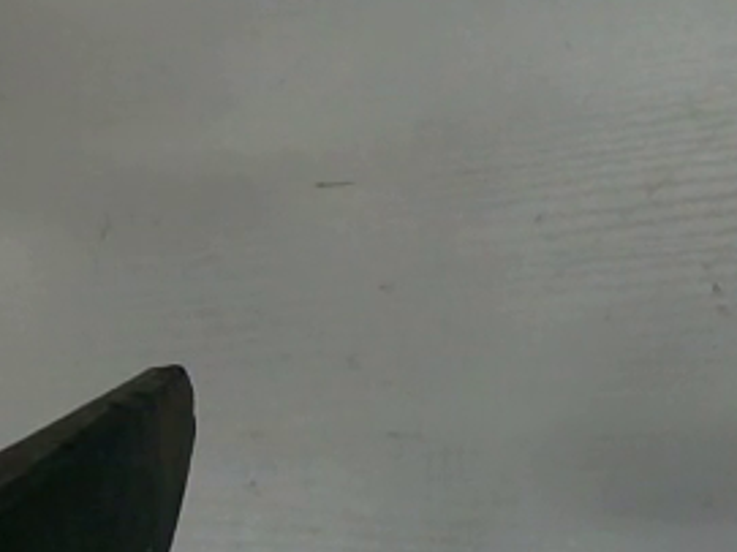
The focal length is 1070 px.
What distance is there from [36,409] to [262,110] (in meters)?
0.095

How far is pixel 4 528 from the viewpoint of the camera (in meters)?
0.103

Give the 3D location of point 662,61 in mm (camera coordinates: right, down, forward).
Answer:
(68, -50, 240)

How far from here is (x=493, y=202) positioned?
252mm

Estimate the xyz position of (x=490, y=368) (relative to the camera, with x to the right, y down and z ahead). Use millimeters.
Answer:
(29, 22, 250)

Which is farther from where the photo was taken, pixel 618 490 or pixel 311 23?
pixel 311 23

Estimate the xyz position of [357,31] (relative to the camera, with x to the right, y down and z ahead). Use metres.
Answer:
(-0.002, -0.060, 0.264)

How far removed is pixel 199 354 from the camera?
273 mm

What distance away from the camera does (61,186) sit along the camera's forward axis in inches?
11.31

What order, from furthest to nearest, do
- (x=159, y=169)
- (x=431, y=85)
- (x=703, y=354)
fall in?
(x=159, y=169) → (x=431, y=85) → (x=703, y=354)

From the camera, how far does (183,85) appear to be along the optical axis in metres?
0.278

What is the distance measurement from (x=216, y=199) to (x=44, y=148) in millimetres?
50

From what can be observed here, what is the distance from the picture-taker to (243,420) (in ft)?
0.882

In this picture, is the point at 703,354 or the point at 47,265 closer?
the point at 703,354

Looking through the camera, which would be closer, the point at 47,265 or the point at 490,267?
the point at 490,267

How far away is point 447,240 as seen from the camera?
0.255 metres

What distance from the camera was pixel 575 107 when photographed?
0.246m

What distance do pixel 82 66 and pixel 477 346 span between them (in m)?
0.126

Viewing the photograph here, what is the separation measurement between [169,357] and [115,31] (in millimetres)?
85

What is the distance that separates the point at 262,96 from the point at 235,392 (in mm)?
73

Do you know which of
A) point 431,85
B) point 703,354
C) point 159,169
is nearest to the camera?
point 703,354

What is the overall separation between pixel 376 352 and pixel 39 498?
6.03 inches

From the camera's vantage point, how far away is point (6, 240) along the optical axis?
0.291 metres
